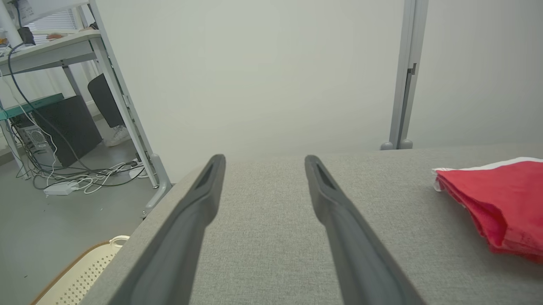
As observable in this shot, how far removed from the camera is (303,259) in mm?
251

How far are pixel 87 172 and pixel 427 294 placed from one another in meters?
1.818

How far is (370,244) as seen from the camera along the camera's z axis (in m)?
0.061

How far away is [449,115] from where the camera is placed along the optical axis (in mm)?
672

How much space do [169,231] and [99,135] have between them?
2304mm

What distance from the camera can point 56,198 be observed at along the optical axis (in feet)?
3.780

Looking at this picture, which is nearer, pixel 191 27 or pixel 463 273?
pixel 463 273

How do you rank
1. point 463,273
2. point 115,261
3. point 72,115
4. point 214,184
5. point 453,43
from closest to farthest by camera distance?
point 214,184 → point 463,273 → point 115,261 → point 453,43 → point 72,115

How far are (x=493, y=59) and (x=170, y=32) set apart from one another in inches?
39.57

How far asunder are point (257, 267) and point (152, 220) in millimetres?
238

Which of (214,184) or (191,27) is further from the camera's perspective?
(191,27)

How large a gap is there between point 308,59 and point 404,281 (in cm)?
67.8

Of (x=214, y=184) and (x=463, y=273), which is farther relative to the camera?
(x=463, y=273)

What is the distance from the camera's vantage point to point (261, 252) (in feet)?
0.877

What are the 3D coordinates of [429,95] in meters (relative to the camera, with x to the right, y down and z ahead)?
(0.506, -0.162, 0.655)

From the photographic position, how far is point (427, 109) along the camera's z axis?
2.216ft

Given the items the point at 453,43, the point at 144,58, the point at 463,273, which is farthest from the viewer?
the point at 144,58

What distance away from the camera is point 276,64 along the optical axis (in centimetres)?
67.0

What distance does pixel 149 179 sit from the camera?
117.1cm

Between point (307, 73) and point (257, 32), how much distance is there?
7.99 inches

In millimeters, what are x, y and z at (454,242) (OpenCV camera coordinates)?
(218, 116, 238)

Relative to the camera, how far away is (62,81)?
205.4 cm

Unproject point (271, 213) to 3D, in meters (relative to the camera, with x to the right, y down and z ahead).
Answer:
(-0.001, 0.109, 0.327)
